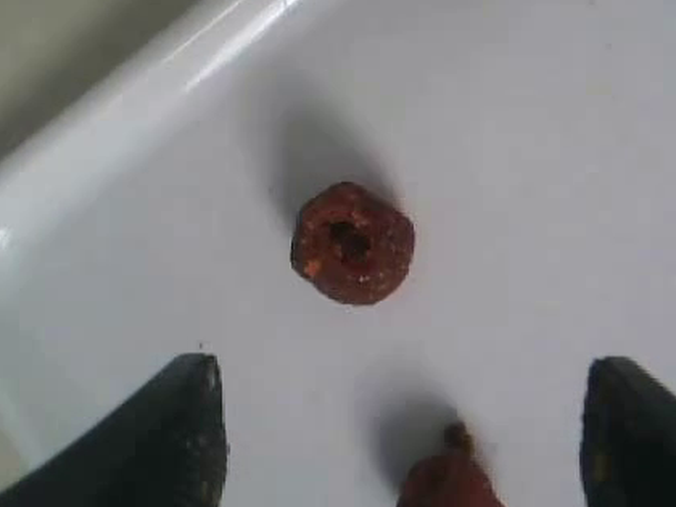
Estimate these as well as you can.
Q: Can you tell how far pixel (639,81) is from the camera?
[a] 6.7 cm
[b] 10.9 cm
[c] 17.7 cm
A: c
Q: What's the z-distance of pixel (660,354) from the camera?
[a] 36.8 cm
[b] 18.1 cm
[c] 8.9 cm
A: b
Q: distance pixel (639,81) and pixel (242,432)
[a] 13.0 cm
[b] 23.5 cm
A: a
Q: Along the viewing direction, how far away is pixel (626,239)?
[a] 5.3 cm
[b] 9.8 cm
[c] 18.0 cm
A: c
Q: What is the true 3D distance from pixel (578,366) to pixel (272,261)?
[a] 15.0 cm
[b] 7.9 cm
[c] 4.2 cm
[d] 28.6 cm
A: b
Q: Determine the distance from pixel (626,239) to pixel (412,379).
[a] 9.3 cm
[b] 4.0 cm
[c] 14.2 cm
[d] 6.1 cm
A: d
